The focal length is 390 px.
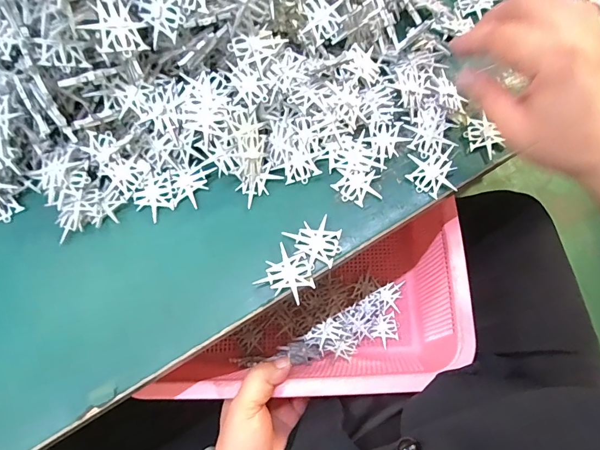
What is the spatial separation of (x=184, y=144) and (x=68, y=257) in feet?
0.38

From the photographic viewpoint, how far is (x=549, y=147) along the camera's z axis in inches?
8.20

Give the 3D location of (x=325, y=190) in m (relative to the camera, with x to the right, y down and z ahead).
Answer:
(0.020, -0.025, 0.287)

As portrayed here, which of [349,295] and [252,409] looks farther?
[349,295]

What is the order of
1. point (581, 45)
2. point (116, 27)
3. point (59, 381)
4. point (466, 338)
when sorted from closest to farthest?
point (581, 45)
point (116, 27)
point (59, 381)
point (466, 338)

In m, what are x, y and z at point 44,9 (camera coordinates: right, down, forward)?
(-0.146, -0.124, 0.237)

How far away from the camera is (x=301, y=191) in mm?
289

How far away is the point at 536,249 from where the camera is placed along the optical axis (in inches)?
18.00

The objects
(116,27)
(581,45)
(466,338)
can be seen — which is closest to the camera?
(581,45)

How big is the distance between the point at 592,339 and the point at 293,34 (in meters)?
0.44

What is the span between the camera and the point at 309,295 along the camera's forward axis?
0.40 meters

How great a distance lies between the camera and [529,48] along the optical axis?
20.0 centimetres

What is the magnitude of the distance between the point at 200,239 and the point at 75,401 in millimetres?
128

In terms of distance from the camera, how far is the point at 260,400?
0.957ft

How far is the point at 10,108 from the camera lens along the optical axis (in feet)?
0.93

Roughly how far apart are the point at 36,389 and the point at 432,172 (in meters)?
0.30

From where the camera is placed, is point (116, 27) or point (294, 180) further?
point (294, 180)

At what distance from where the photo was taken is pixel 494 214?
487 millimetres

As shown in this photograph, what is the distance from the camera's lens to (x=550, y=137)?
205 mm

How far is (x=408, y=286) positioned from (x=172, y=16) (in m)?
0.31

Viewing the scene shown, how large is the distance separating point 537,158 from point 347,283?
226 millimetres

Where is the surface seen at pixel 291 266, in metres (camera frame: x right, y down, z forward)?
(-0.005, 0.029, 0.269)

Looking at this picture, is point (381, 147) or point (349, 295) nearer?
point (381, 147)
